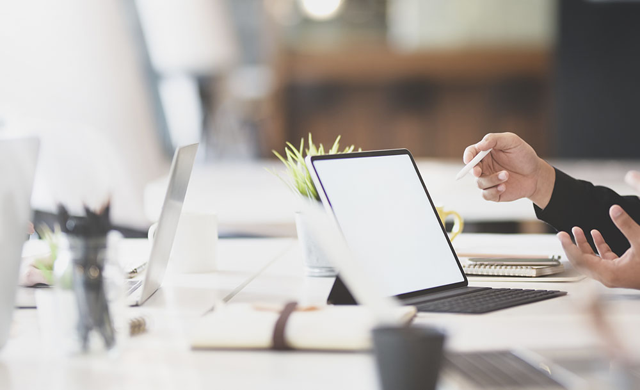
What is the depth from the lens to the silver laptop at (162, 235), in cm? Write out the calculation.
Opposite edges: (194, 143), (139, 305)
True size across the view ≈ 22.7 cm
Apparent size = sqrt((194 - 139)^2 + (305 - 143)^2) = 171 px
Focal length ≈ 1410 px
Distance = focal length * true size / apparent size = 1410 * 22.7 / 171 = 187.2 cm
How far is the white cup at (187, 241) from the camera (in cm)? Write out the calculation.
Opposite edges: (148, 239), (217, 239)
True size across the view ≈ 10.2 cm
Apparent size = 217 - 148 = 69 px
Distance = focal length * true size / apparent size = 1410 * 10.2 / 69 = 208.4 cm
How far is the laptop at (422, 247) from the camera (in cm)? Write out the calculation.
Opposite edges: (306, 157), (563, 294)
True size across the view ≈ 38.8 cm
Apparent size = sqrt((563 - 306)^2 + (294 - 157)^2) = 291 px
Distance = focal length * true size / apparent size = 1410 * 38.8 / 291 = 188.0 cm
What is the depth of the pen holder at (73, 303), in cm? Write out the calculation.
Opposite edges: (65, 234), (65, 354)
True size across the view ≈ 13.6 cm
Apparent size = 354 - 234 = 120 px
Distance = focal length * true size / apparent size = 1410 * 13.6 / 120 = 159.8 cm
